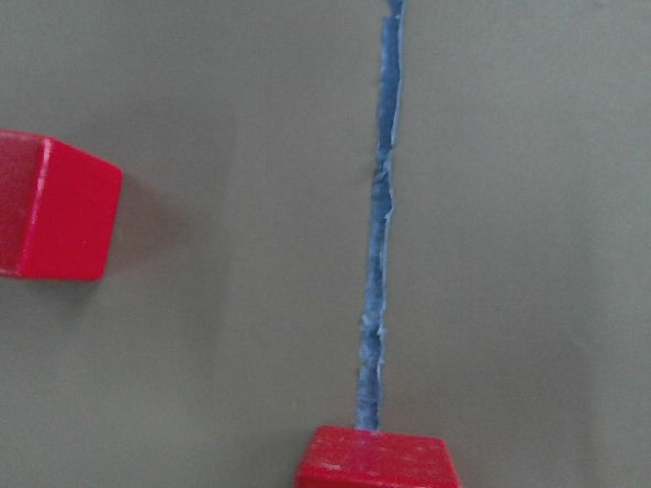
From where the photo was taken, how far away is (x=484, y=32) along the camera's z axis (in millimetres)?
205

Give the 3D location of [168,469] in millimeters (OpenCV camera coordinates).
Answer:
(-64, 92, 207)

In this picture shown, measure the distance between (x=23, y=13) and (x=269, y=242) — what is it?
15.8cm

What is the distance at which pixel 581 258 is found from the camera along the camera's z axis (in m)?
0.19

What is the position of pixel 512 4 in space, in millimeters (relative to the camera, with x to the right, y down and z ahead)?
(76, -97, 205)

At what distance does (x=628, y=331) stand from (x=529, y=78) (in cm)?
10.5

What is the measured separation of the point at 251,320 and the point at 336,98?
0.10 metres

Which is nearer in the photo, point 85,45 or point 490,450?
point 490,450

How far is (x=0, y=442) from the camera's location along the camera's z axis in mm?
216

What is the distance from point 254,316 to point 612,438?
0.14m

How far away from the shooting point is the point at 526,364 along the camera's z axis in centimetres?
19.4

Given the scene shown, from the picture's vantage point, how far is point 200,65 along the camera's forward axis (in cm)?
21.9

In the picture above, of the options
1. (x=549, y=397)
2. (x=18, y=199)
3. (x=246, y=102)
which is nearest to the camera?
(x=18, y=199)

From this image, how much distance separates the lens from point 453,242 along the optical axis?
7.89 inches

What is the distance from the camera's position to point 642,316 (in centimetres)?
19.0

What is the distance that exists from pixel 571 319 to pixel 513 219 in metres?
0.04

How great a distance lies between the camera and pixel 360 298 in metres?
0.20

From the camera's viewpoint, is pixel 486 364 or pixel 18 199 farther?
pixel 486 364

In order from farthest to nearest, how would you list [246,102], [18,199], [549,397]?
1. [246,102]
2. [549,397]
3. [18,199]

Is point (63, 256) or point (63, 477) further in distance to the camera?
point (63, 477)

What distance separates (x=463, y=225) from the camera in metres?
0.20

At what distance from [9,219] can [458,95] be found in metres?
0.17

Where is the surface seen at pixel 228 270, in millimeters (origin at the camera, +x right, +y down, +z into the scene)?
(-40, 11, 211)
